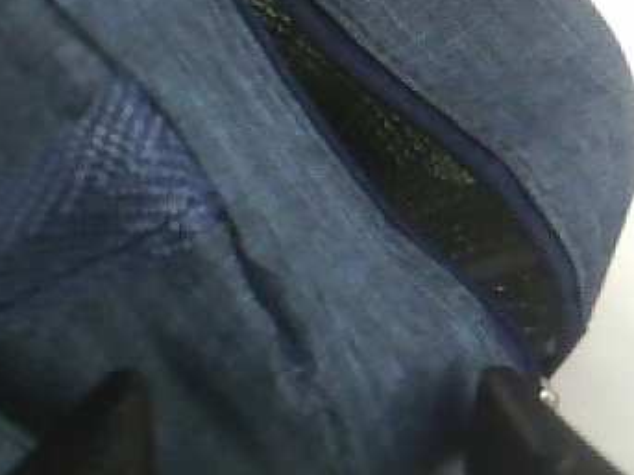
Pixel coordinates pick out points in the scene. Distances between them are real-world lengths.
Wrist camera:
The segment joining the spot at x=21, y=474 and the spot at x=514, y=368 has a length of 6 centimeters.
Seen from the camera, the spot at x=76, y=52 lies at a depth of 10 centimeters.
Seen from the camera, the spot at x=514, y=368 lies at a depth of 12 centimeters.
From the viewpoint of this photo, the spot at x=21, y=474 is 9 centimeters away.
